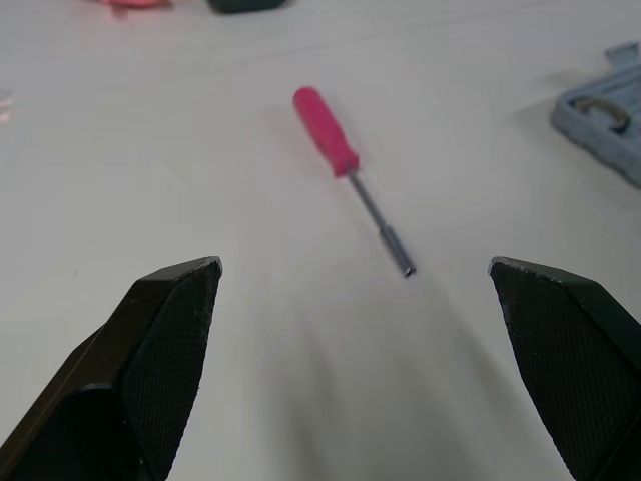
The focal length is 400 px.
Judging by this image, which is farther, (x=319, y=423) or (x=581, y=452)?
(x=319, y=423)

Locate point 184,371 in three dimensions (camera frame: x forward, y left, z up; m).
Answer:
(0.077, 0.027, -0.026)

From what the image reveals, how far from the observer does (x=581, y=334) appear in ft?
0.23

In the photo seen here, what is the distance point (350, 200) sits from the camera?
254 mm

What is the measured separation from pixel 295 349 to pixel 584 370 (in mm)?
139

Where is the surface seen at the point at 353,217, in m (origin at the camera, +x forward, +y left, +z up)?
(0.246, -0.021, 0.012)

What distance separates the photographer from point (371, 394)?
177mm

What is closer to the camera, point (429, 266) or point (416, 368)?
point (416, 368)

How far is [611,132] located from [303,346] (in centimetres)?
26.6

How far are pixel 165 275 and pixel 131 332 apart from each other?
0.02 metres

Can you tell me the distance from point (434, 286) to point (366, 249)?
4.4cm

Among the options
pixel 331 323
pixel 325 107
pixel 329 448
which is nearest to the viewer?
pixel 329 448

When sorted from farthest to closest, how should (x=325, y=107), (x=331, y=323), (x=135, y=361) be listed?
(x=325, y=107)
(x=331, y=323)
(x=135, y=361)

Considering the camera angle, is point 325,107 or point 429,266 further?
point 325,107

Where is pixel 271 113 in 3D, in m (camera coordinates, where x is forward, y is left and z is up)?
(0.314, 0.039, 0.099)

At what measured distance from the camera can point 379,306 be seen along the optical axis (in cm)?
20.6

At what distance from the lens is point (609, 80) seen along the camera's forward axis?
329 mm

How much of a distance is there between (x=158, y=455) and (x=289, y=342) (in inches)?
5.01

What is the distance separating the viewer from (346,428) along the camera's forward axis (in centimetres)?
16.8

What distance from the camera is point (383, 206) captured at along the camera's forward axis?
25.1 cm

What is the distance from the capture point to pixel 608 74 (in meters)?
0.33

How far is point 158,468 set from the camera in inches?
2.61
